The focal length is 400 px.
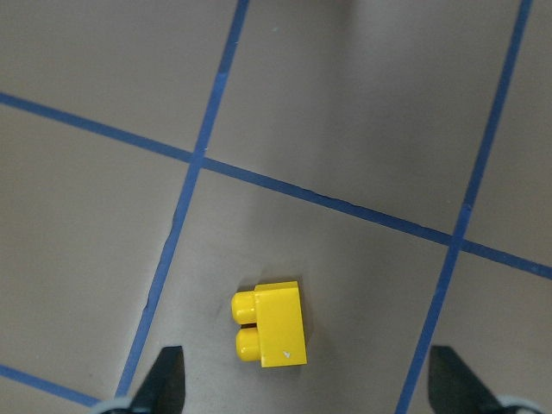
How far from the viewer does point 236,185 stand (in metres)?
0.355

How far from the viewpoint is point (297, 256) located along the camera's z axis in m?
0.355

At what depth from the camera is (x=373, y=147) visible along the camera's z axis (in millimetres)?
354

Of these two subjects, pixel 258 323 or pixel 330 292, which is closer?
pixel 258 323

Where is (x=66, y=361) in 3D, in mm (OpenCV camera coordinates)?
(-189, 137, 356)

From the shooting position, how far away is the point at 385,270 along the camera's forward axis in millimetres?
354

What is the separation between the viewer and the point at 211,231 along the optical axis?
1.166 feet

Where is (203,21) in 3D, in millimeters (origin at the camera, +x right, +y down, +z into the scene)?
(-67, -166, 355)

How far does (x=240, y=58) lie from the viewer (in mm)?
355

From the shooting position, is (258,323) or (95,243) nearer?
(258,323)

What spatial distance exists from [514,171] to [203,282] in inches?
11.51

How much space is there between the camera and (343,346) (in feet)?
1.164

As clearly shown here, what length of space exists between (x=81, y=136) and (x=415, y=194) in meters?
0.301

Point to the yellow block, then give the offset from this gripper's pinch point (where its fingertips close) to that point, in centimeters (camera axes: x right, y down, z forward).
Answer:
(272, 324), offset (-1.7, 3.7, 16.6)

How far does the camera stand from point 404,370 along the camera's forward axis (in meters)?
0.354

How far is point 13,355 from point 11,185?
15.2 cm

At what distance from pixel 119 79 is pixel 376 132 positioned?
0.233 meters
